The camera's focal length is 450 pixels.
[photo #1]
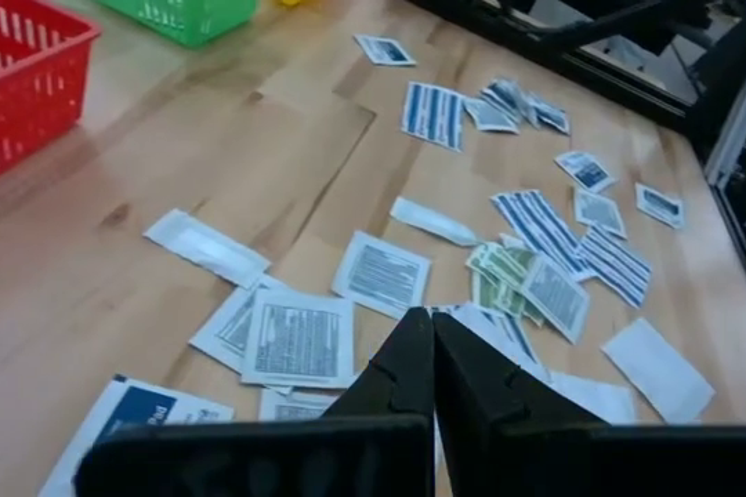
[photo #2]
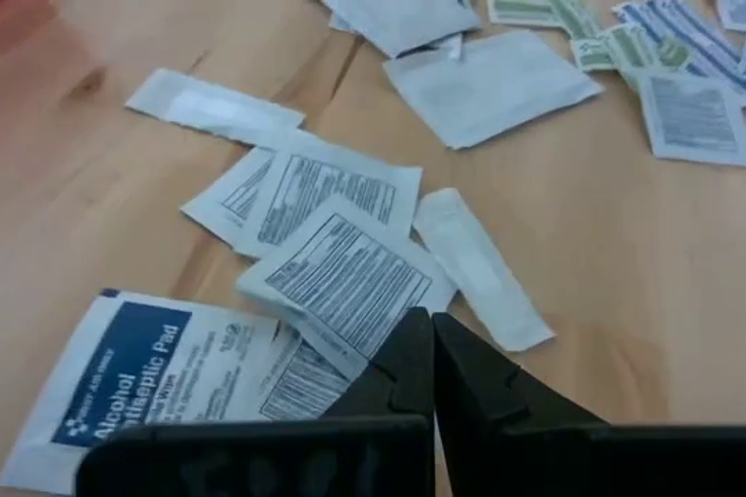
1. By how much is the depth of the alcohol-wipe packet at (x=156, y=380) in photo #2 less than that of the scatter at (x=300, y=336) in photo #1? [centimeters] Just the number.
10.4
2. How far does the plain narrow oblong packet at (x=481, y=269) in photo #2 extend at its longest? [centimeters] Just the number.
6.0
